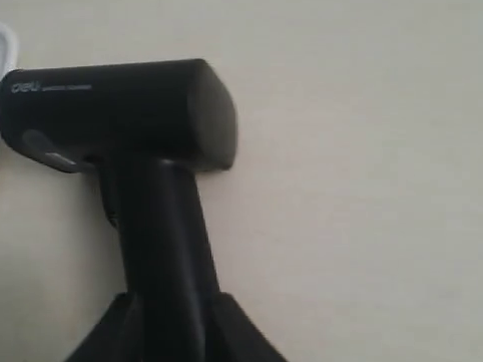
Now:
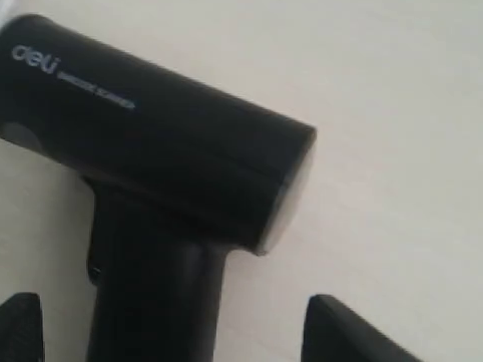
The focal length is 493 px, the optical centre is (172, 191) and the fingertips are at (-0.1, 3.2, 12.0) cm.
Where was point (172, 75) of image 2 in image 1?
[109, 66]
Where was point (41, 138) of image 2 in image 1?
[48, 135]
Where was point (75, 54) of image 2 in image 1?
[48, 75]
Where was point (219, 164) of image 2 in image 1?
[151, 96]
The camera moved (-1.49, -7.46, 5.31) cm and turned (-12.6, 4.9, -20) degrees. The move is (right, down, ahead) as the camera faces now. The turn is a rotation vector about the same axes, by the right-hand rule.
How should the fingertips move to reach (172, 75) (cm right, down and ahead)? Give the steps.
In image 1: (109, 66)
Lens distortion: small
Corrected for the turn = (109, 66) rotated by (12.6, -4.9, 20) degrees = (130, -82)
Parallax in y = -82 - 75 = -157 px
Pixels from centre = -82 - 191 = -273 px
Depth = (focal length * move down - pixels from centre * move ahead) / parallax = (493 * (-7.46) - (-273) * 5.31) / (-157) = (-3677.78 - (-1449.63)) / (-157) = -2228.15 / (-157) = 14.2 cm
Right of the camera = (x - centre x) * depth / focal length = (172 - 172) * 14.2 / 493 = 0.0 cm
Down from the camera = (y - centre y) * depth / focal length = (75 - 191) * 14.2 / 493 = -3.3 cm
From the fingertips = (right, down, depth) - fingertips = (0.0, -3.3, 14.2) - (-0.1, 3.2, 12.0) = (0.1, -6.5, 2.2) cm
Would the fingertips close on that exact spot? no
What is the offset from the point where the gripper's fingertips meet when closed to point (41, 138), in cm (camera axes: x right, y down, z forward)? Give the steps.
In image 1: (48, 135)
Lens distortion: small
Corrected for the turn = (48, 135) rotated by (12.6, -4.9, 20) degrees = (43, -32)
Parallax in y = -32 - 138 = -170 px
Pixels from centre = -32 - 191 = -223 px
Depth = (focal length * move down - pixels from centre * move ahead) / parallax = (493 * (-7.46) - (-223) * 5.31) / (-170) = (-3677.78 - (-1184.13)) / (-170) = -2493.65 / (-170) = 14.7 cm
Right of the camera = (x - centre x) * depth / focal length = (41 - 172) * 14.7 / 493 = -3.9 cm
Down from the camera = (y - centre y) * depth / focal length = (138 - 191) * 14.7 / 493 = -1.6 cm
From the fingertips = (right, down, depth) - fingertips = (-3.9, -1.6, 14.7) - (-0.1, 3.2, 12.0) = (-3.8, -4.8, 2.7) cm
Would the fingertips close on that exact spot? no
